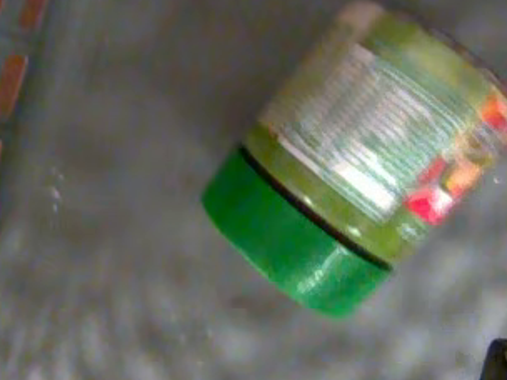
<question>distance from camera to the green-capped jar (mm)?</question>
<answer>approximately 148 mm</answer>
<question>Can you estimate how wide the green-capped jar actually is (mm)?</question>
<answer>approximately 84 mm</answer>
